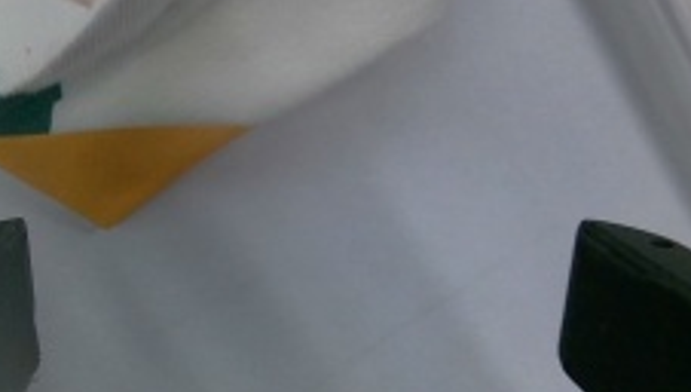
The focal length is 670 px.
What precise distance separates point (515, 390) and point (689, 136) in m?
0.082

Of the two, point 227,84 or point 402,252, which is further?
point 402,252

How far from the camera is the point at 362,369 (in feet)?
0.626

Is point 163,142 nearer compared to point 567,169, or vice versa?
point 163,142

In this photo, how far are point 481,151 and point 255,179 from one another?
0.199ft

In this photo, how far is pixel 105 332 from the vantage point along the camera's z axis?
0.183 meters

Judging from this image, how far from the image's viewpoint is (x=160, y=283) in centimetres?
18.2

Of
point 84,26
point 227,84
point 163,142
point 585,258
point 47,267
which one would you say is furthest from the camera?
point 47,267

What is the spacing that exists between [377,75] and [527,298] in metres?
0.074

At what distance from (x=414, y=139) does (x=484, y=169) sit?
0.067 feet

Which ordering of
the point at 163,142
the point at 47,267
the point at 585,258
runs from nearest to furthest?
the point at 585,258
the point at 163,142
the point at 47,267

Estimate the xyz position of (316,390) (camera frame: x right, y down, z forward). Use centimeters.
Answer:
(-0.9, 5.6, 19.1)

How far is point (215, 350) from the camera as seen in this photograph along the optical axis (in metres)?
0.187

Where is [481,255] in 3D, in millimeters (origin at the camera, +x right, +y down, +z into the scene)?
(36, 16, 189)

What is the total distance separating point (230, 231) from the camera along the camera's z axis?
0.182 meters

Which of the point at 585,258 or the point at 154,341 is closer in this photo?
the point at 585,258

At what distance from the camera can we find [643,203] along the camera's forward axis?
190 millimetres

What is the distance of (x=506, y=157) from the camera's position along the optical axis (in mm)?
185

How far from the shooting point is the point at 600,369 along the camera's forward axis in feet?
0.313

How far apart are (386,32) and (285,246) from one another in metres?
0.078

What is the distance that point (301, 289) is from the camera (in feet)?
0.610

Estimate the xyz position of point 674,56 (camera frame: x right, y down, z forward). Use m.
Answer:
(0.082, -0.035, 0.185)

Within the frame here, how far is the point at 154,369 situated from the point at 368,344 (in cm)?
6.2
